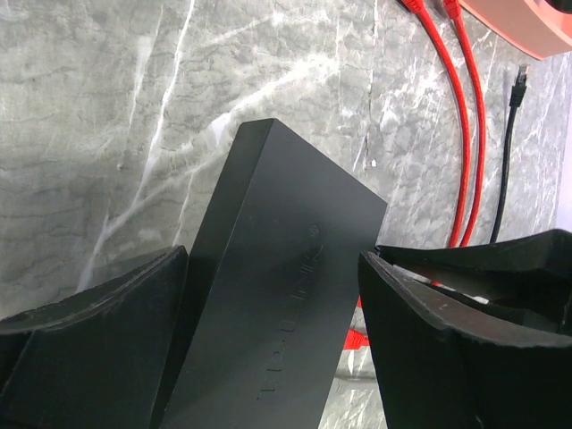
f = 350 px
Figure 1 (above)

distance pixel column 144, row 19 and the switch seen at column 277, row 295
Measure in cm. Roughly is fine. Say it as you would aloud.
twelve centimetres
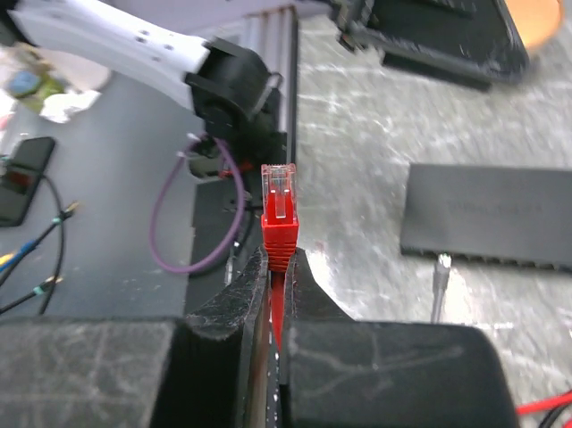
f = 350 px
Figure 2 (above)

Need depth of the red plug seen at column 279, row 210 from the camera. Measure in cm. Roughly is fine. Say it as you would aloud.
thirteen centimetres
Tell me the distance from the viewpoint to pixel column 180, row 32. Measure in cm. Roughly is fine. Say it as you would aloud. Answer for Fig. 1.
fourteen centimetres
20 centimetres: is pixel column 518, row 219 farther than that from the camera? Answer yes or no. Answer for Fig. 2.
yes
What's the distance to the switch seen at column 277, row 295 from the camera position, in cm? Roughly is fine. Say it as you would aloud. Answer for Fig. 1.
fifteen centimetres
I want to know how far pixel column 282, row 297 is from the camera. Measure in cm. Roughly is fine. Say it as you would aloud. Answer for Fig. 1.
sixteen centimetres
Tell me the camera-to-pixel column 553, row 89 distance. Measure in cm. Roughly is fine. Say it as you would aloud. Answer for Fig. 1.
fifty-three centimetres
